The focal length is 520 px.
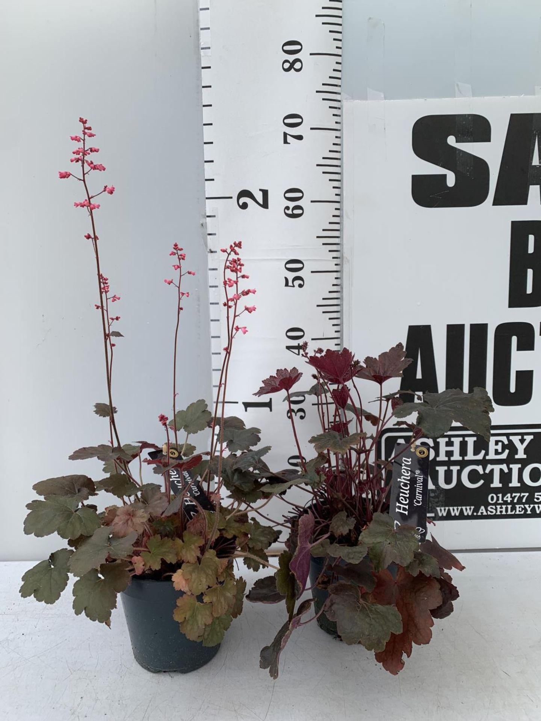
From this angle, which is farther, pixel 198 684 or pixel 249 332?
pixel 249 332

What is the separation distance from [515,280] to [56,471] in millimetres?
1153

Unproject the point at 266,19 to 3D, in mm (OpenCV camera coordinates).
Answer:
(-7, -693, 1056)

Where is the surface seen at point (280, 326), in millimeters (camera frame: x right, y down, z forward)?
(22, -74, 1144)

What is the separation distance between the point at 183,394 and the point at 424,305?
590 mm

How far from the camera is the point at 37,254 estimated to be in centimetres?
117

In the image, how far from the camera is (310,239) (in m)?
1.12

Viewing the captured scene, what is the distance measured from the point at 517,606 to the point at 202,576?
0.68 m

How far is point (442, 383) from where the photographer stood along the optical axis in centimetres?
119

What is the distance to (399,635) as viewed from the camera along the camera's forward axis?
0.75 m

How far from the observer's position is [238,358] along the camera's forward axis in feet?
3.79

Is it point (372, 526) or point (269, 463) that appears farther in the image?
point (269, 463)

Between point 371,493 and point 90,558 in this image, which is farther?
point 371,493

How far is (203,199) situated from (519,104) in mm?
710

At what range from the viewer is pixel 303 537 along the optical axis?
0.71m

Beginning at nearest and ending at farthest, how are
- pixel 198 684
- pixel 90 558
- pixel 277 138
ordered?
pixel 90 558 → pixel 198 684 → pixel 277 138

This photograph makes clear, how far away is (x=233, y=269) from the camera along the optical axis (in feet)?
2.35

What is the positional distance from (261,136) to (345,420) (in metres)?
0.61

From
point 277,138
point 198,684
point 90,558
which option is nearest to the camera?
point 90,558

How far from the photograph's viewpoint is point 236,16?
3.47ft

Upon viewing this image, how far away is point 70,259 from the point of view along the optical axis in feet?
3.86

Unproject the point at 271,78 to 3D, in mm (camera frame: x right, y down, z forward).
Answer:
(2, -583, 1072)

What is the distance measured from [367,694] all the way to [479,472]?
1.93 feet
